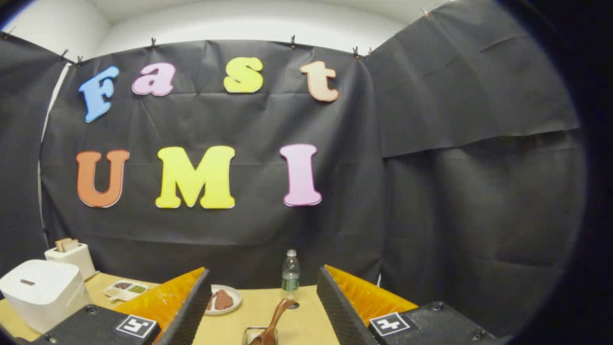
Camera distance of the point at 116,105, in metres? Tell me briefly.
The distance between the lens and the point at 116,105 is 0.702 m.
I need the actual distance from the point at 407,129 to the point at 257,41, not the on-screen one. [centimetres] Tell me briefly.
From the point at 407,129 to the point at 257,41 it is 97.7 cm.
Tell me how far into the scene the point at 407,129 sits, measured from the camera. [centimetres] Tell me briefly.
The depth of the point at 407,129 is 93.8 cm.
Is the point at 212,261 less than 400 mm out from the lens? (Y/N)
N
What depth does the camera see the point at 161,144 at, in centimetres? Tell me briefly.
Measured from the camera, the point at 161,144 is 81.8 cm away.
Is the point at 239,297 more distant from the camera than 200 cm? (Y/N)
N
